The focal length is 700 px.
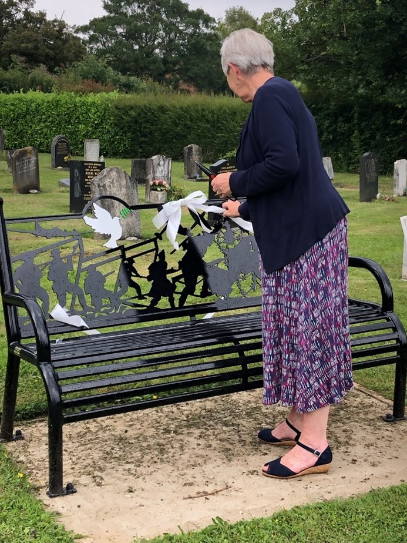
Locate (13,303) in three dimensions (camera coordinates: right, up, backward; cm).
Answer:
(-88, -15, -324)

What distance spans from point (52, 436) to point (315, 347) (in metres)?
1.14

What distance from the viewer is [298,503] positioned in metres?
2.80

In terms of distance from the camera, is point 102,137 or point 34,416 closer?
point 34,416

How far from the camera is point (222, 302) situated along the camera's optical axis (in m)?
3.94

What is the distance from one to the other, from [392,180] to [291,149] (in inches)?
769

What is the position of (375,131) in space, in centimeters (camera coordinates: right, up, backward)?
(592, 482, -2403)

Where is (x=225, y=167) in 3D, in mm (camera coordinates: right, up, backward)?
(399, 1866, -12508)

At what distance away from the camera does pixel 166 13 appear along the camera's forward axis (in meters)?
64.1

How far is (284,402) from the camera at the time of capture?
3.04 metres

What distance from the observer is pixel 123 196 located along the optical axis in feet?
33.6

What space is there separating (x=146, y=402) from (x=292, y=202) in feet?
3.48

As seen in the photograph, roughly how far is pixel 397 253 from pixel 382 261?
2.21 ft

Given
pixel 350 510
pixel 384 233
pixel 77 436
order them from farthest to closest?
pixel 384 233 > pixel 77 436 > pixel 350 510

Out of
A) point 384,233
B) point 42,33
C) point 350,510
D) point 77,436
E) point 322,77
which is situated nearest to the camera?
point 350,510

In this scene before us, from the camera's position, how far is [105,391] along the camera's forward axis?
4.11 meters

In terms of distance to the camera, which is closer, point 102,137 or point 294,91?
point 294,91

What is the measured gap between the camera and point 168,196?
12648mm

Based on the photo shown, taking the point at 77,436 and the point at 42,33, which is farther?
the point at 42,33

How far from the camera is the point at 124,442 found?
11.1 feet

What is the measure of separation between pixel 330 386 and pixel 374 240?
24.2 feet

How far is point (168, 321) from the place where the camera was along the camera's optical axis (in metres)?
5.47

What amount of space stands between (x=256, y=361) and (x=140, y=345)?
57 centimetres
